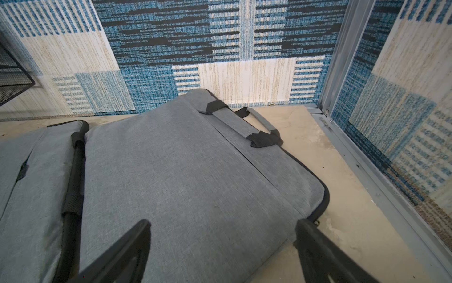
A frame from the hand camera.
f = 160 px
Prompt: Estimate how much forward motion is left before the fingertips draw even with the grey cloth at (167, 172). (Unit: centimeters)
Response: 13 centimeters

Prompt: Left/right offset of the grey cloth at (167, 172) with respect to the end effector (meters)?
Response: left by 0.09 meters

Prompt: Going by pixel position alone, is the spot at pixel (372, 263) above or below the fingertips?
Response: below

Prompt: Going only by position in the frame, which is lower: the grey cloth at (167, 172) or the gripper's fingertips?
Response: the gripper's fingertips

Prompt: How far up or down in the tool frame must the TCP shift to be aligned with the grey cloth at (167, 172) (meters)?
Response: down by 0.06 meters

